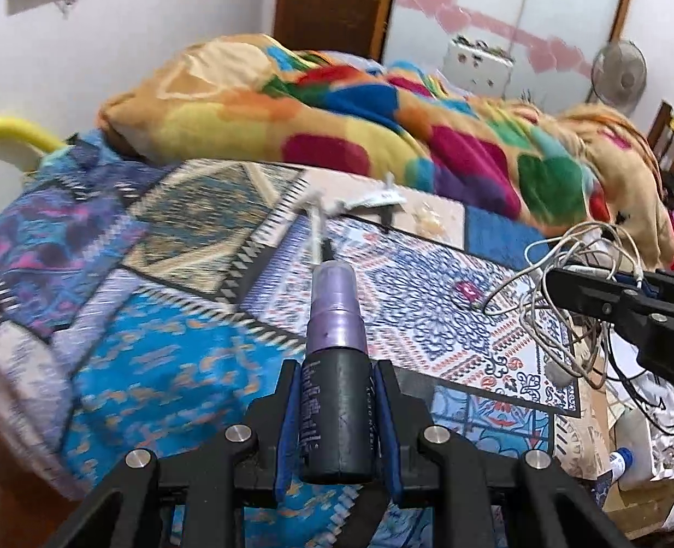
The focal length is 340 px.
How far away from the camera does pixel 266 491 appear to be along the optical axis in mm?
63

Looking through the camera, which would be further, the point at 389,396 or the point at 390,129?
the point at 390,129

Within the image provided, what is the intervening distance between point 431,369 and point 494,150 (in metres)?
0.41

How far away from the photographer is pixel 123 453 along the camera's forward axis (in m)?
0.20

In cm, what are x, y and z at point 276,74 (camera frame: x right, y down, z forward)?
(-13.0, -43.1, 62.1)

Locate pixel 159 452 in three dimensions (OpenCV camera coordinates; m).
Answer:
(-0.139, 0.137, 0.208)

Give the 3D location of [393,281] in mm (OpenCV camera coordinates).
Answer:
(55, 7, 323)

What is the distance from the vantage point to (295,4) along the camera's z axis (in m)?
2.06

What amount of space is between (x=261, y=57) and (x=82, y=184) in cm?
47.0

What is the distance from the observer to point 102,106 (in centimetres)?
52.6

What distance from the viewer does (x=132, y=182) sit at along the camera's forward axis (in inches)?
14.66

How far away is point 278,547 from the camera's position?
21.3cm

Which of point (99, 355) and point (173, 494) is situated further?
point (99, 355)

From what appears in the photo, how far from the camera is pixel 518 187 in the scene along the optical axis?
486 millimetres

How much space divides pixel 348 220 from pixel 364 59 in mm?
1006

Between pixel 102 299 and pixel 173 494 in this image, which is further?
pixel 102 299

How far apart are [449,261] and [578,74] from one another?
2319 millimetres

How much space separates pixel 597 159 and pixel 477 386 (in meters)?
0.63

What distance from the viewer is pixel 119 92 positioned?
1.11 m

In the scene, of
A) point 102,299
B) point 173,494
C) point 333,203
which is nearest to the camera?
point 173,494

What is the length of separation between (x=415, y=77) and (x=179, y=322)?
0.95 m

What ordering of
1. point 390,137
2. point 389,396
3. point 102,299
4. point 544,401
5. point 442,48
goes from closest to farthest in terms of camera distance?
point 389,396, point 544,401, point 102,299, point 390,137, point 442,48

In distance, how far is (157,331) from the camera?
0.25m
